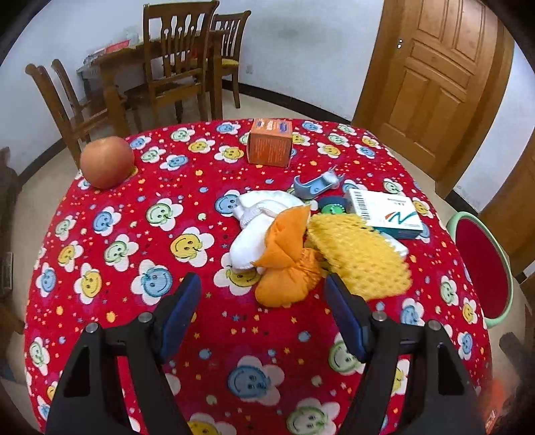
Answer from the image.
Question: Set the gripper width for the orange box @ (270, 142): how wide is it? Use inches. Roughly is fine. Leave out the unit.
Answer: 2

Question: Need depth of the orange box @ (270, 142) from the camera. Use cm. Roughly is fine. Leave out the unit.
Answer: 22

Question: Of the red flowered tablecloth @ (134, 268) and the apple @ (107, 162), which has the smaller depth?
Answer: red flowered tablecloth

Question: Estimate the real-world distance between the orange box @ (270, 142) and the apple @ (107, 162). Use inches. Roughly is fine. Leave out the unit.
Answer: 8

